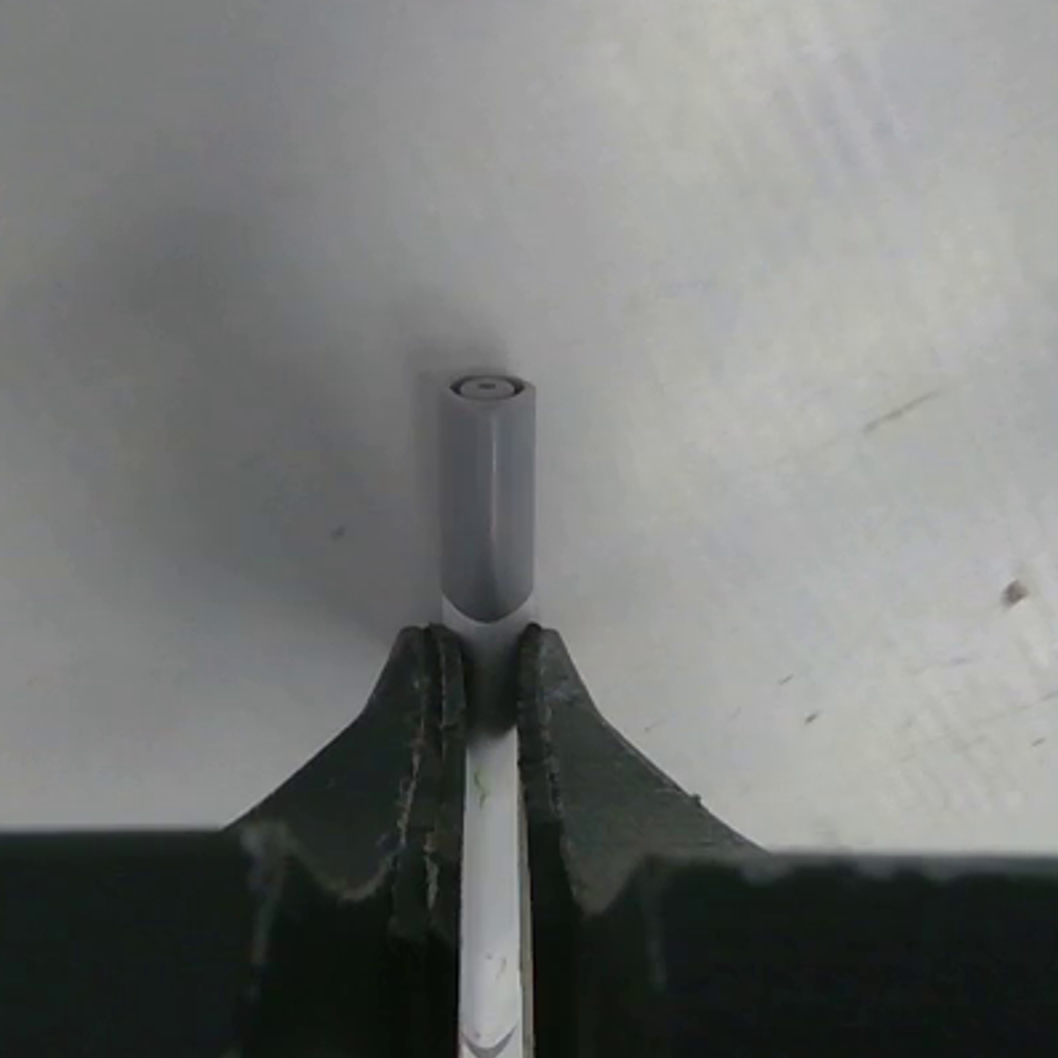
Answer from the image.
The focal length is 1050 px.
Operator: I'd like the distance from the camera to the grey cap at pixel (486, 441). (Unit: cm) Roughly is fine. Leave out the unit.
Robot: 13
